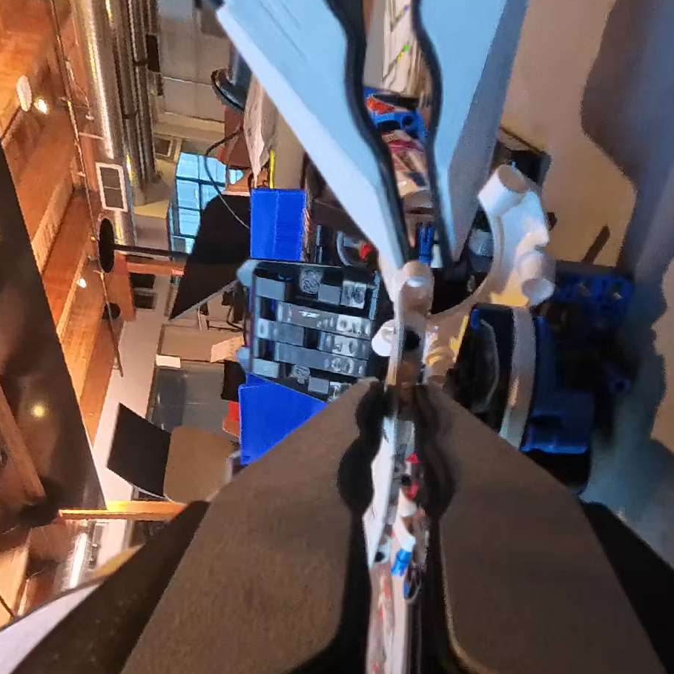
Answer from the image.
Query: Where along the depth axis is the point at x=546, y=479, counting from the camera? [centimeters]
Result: approx. 9.4 cm
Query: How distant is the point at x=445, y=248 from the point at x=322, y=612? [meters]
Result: approx. 0.099 m
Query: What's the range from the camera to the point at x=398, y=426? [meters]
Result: approx. 0.136 m
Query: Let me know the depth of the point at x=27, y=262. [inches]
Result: approx. 198.8 in
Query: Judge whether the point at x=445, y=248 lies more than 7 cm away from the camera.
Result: yes
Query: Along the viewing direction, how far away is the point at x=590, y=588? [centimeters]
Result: approx. 7.2 cm
